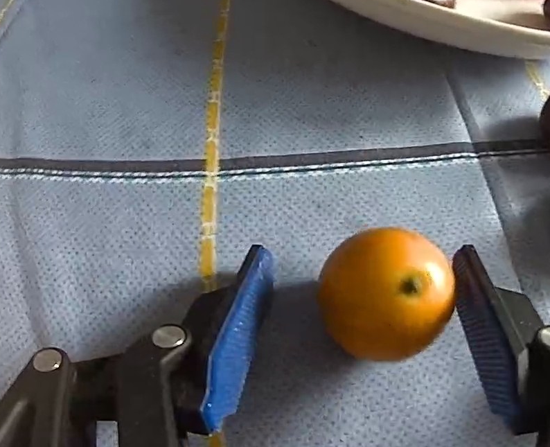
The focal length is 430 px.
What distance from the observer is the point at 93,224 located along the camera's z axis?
0.144 m

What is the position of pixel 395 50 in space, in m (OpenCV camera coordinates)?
(0.056, -0.083, 0.187)

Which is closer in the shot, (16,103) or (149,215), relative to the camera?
(149,215)

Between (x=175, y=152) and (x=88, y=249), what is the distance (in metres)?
0.050

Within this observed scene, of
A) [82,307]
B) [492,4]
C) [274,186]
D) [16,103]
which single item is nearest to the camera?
[82,307]

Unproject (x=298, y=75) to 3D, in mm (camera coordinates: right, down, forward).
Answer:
(9, -64, 178)

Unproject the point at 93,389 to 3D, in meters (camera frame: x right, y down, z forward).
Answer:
(-0.038, 0.035, 0.078)

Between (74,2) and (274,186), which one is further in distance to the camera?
(74,2)

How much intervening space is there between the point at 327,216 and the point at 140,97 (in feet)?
0.318

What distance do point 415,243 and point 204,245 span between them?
6.9cm

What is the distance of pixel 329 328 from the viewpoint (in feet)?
0.358

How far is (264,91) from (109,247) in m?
0.090

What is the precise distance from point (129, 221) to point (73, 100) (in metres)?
0.073

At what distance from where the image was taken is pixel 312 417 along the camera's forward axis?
4.37 inches

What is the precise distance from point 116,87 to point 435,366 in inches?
6.62

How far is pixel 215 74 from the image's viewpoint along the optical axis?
0.180 m

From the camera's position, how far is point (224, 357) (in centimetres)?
8.5

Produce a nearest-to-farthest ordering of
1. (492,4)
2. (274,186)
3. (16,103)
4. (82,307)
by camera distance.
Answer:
(82,307), (274,186), (16,103), (492,4)

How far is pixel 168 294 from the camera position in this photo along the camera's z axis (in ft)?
0.429

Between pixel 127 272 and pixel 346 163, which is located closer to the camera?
pixel 127 272

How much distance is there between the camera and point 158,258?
13.8cm

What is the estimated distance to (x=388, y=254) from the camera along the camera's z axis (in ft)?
0.325

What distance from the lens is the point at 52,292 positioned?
0.425 feet
